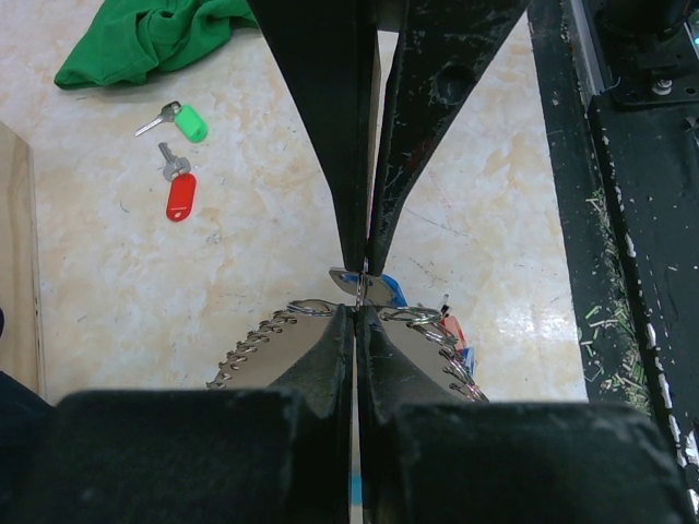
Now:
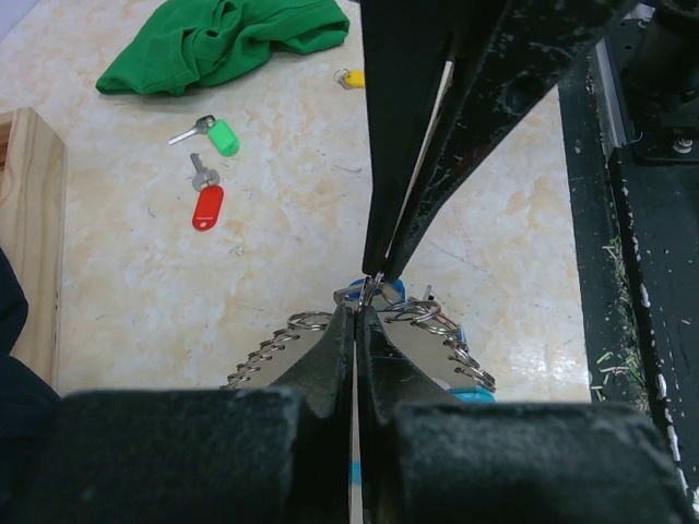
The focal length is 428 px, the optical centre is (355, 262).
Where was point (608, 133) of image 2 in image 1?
[586, 81]
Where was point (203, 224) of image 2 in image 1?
[178, 214]
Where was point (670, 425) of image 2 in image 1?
[660, 373]
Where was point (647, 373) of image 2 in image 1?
[636, 324]
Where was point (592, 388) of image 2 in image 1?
[582, 343]
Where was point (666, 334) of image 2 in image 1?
[654, 283]
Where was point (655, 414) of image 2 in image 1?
[646, 364]
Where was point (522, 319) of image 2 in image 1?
[507, 281]
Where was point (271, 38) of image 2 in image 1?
[230, 14]
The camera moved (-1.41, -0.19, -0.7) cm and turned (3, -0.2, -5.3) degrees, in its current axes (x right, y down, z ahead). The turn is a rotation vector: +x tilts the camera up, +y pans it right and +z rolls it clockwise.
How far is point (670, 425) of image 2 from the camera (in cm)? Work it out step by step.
Same point in image 1: (660, 373)
Lens distortion: small
Corrected for the turn = (660, 373) rotated by (-3, 0.2, 5.3) degrees = (655, 426)
Shift in x = 655 - 670 = -15 px
Pixels from centre = 655 - 355 = 300 px
Depth = (focal length * move right - pixels from centre * move ahead) / shift = (428 * (-1.41) - 300 * (-0.7)) / (-15) = (-603.48 - (-210)) / (-15) = -393.48 / (-15) = 26.2 cm
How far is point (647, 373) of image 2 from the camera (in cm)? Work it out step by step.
Same point in image 1: (636, 324)
Lens distortion: small
Corrected for the turn = (636, 324) rotated by (-3, 0.2, 5.3) degrees = (633, 373)
Shift in x = 633 - 647 = -14 px
Pixels from centre = 633 - 355 = 278 px
Depth = (focal length * move right - pixels from centre * move ahead) / shift = (428 * (-1.41) - 278 * (-0.7)) / (-14) = (-603.48 - (-194.6)) / (-14) = -408.88 / (-14) = 29.2 cm
